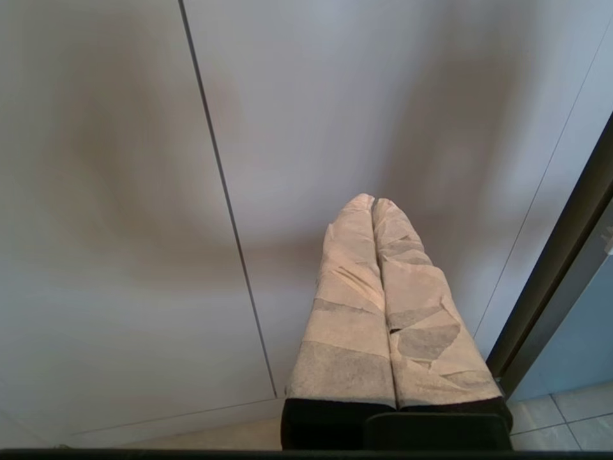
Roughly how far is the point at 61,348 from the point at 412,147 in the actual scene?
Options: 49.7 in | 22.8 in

22.8 in

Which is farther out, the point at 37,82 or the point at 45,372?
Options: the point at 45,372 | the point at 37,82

the point at 45,372

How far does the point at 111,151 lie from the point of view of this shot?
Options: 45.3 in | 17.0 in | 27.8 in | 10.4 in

17.0 in

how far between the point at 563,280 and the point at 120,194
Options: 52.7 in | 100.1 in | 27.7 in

27.7 in

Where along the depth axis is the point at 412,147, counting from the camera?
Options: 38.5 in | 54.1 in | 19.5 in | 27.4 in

19.5 in

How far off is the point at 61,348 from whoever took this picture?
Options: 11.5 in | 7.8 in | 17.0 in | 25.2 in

25.2 in

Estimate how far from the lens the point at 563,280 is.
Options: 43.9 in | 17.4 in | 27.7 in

27.7 in

